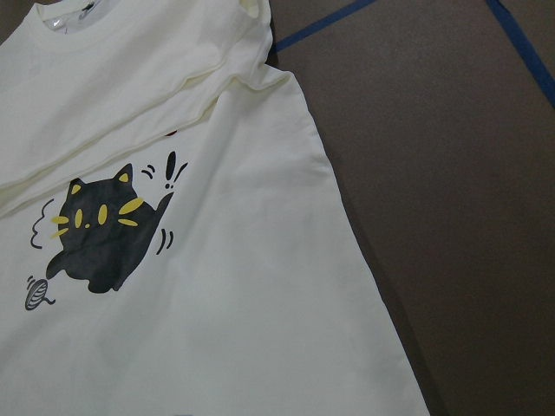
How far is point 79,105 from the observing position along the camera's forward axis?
1.426ft

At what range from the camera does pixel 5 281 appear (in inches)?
15.98

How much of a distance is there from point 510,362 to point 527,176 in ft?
0.39

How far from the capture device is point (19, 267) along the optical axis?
405 mm

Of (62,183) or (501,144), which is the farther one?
(62,183)

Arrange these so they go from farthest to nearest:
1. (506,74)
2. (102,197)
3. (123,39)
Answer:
(123,39) > (102,197) > (506,74)

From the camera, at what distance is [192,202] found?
1.134 feet

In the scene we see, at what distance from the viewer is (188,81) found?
15.32 inches

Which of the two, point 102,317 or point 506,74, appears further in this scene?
point 102,317

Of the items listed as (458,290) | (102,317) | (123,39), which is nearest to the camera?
(458,290)

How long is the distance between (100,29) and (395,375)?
468 mm

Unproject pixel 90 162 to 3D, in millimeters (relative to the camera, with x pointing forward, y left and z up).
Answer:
(404, 189, 45)

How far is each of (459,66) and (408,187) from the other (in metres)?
0.10

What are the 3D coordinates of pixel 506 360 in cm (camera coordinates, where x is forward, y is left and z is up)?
(23.9, -13.6, -9.2)

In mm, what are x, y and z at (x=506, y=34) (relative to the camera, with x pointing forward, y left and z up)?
(291, -166, 126)

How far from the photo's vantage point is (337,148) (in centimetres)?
31.6

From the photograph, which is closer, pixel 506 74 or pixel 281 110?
pixel 506 74

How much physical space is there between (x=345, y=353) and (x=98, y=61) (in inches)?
15.64

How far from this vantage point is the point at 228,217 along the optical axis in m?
0.33

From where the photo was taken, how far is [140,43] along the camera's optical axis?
0.43m

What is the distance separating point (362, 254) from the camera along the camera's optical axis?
0.29 metres

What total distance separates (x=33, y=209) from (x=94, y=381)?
0.650 feet

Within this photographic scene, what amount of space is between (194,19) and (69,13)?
19.6cm
